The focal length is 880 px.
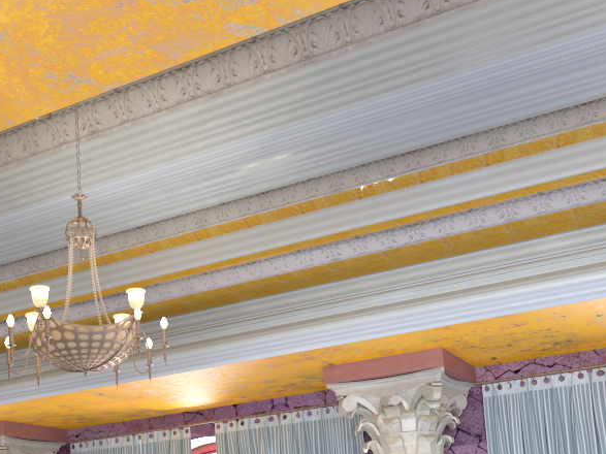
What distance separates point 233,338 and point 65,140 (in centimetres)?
198

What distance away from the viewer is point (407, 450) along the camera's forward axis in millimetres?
7317

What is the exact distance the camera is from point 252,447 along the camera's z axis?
8728 millimetres

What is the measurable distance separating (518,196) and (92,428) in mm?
5822

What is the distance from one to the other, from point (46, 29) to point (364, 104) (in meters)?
3.41

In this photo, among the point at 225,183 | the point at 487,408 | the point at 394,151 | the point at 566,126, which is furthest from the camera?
the point at 487,408

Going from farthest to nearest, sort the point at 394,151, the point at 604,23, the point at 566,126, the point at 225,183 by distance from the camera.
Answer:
1. the point at 225,183
2. the point at 394,151
3. the point at 566,126
4. the point at 604,23

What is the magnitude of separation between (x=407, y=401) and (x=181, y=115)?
2.99m

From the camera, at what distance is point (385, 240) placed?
21.3 feet

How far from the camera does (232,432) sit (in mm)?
8871

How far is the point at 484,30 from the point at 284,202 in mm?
1747

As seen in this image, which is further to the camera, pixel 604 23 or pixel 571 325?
pixel 571 325

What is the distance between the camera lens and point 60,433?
32.0ft

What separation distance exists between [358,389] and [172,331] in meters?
1.69

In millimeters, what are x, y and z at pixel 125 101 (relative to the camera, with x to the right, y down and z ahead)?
(-1241, -847, 6429)

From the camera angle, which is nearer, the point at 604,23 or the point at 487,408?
the point at 604,23

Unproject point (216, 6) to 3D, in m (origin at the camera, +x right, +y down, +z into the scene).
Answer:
(-0.25, -0.61, 2.71)

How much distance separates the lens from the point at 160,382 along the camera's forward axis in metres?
7.69

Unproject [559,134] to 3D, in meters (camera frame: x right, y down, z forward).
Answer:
(1.56, -0.53, 5.80)

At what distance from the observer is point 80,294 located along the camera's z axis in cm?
729

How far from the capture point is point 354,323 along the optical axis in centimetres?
673

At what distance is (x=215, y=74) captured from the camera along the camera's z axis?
6.17 m

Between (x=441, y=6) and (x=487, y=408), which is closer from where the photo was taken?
(x=441, y=6)
